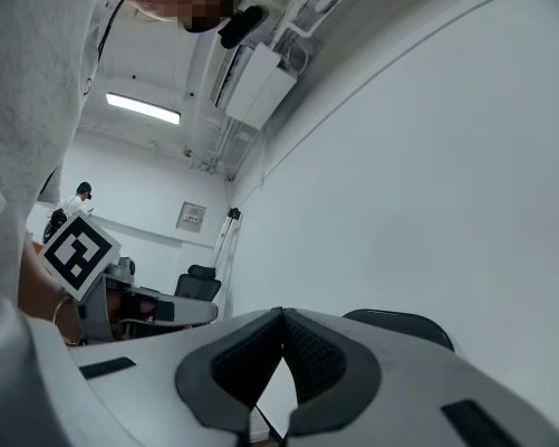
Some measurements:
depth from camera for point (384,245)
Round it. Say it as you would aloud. fifty-five centimetres
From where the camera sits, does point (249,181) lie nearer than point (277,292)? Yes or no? no
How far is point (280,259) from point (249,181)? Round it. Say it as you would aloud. one hundred seventy-five centimetres
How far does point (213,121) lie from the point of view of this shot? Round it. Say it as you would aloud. two hundred forty-seven centimetres
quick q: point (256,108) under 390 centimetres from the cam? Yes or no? yes
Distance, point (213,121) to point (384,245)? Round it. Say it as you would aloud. three hundred one centimetres
